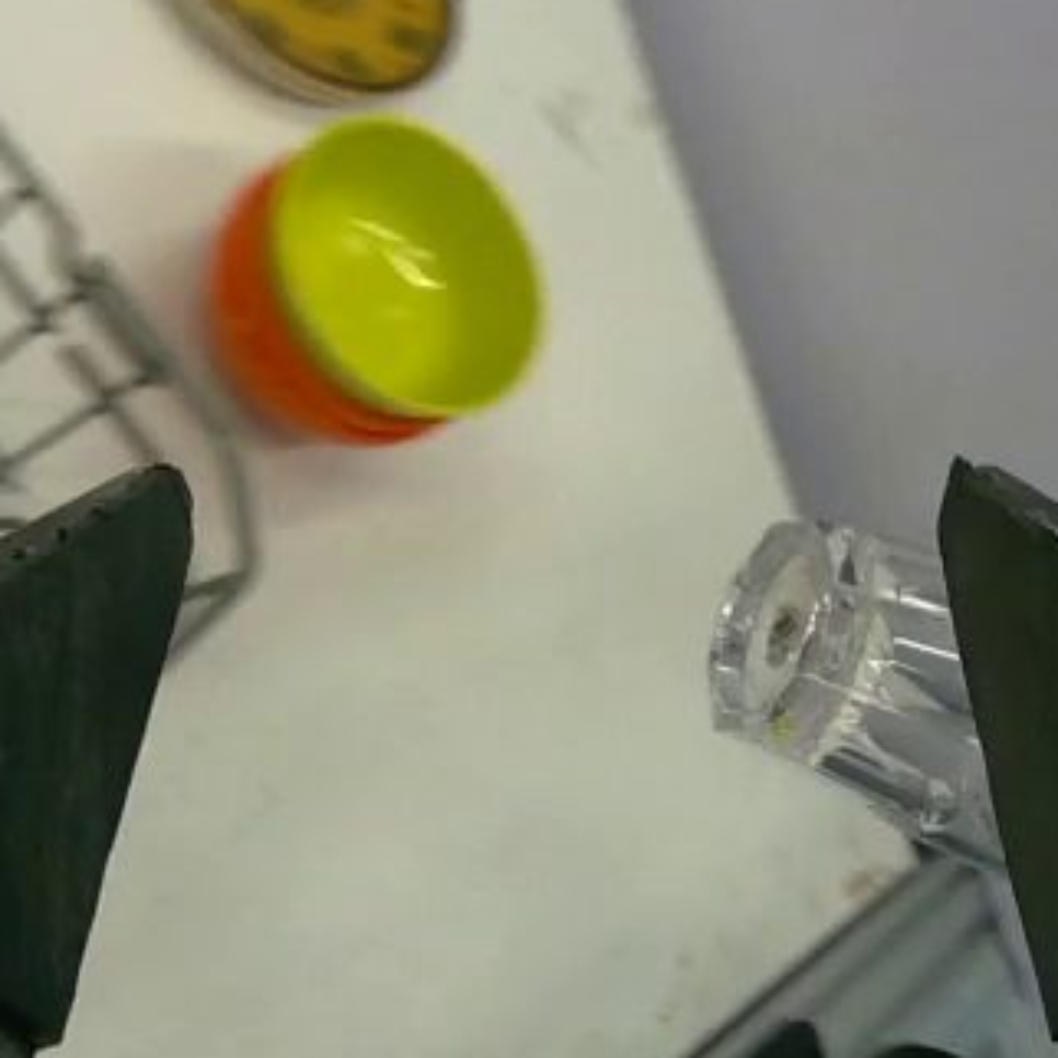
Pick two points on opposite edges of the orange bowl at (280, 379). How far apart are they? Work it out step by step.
Real size ≈ 8.8 cm
Edges: (223, 227), (364, 445)
Size in the image = sqrt((364 - 223)^2 + (445 - 227)^2) = 260 px
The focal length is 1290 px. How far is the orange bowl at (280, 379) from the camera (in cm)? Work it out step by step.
Depth = focal length * real size / size in the image = 1290 * 8.8 / 260 = 43.7 cm
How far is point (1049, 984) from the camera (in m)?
0.117
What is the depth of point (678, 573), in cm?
63.4
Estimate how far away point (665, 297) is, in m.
0.711
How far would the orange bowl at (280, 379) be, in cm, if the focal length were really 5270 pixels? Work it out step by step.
Depth = focal length * real size / size in the image = 5270 * 8.8 / 260 = 178.4 cm
